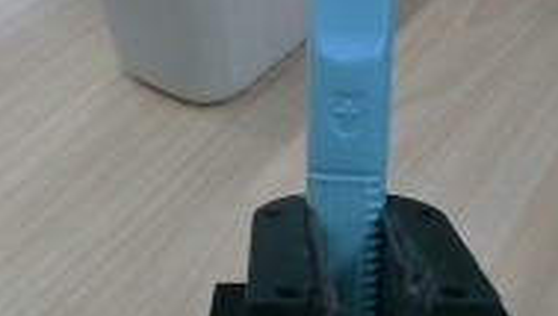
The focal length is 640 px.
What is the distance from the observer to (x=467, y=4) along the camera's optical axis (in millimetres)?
326

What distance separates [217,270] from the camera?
0.214 m

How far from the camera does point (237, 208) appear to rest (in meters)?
0.235

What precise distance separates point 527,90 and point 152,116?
0.160 metres

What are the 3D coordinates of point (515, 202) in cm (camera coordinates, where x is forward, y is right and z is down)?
(22.9, 8.5, 1.6)

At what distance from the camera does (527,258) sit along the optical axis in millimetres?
211

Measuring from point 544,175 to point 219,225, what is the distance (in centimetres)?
12.2

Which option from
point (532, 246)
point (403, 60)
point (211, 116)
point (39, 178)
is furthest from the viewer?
point (403, 60)

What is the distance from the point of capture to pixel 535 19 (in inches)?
12.31

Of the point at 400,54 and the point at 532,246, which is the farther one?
the point at 400,54

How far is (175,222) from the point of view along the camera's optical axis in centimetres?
23.1

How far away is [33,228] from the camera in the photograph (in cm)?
23.3

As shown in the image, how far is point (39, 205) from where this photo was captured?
241 millimetres

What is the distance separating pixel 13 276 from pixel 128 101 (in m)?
0.095

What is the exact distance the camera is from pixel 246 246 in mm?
221

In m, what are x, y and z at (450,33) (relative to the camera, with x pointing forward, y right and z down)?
(0.307, 0.081, -0.058)

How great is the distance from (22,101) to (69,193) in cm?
6.6

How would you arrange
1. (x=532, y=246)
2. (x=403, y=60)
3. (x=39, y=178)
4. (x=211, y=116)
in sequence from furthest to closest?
(x=403, y=60)
(x=211, y=116)
(x=39, y=178)
(x=532, y=246)

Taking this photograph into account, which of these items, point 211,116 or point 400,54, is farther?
point 400,54

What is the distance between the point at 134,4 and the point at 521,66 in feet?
0.551

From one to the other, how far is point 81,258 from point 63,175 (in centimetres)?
4.4

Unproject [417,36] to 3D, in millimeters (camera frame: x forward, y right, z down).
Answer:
(307, 66, -57)

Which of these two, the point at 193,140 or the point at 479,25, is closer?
the point at 193,140
